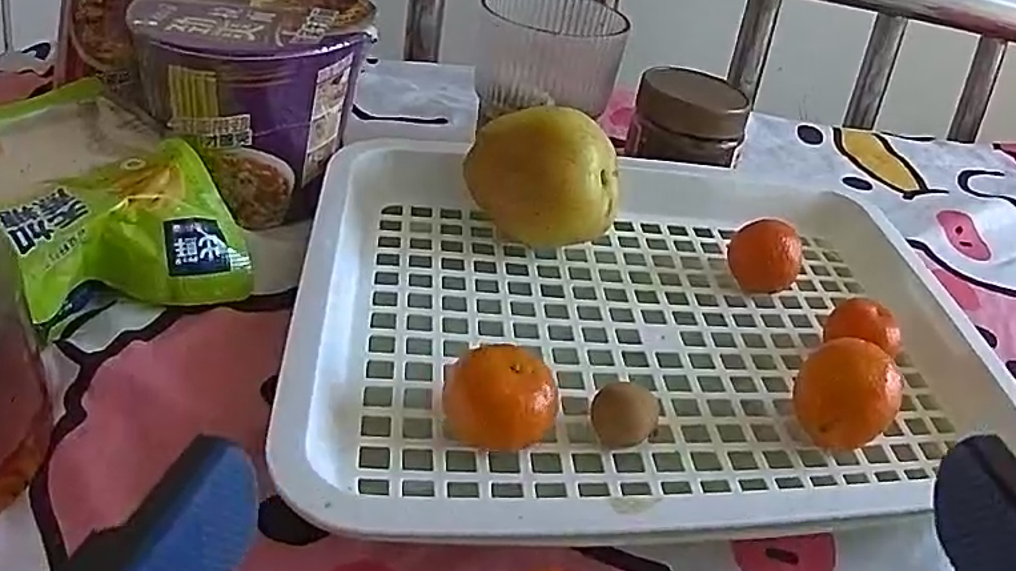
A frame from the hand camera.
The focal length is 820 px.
(1) Estimate the pear located at <542, 175>'s real width, not how big it looks in the image. Roughly is fine.
Solution: 7 cm
(2) Check which of the pear located at <542, 175> and the brown-lidded jar located at <690, 115> is farther from the camera.
Solution: the brown-lidded jar
(3) Please report the distance between the lens and the green snack bag. Roughly is fine.
Solution: 29 cm
(4) How much distance separates the camera from the tangerine located at <846, 397>? Roughly is fine.
Solution: 30 cm
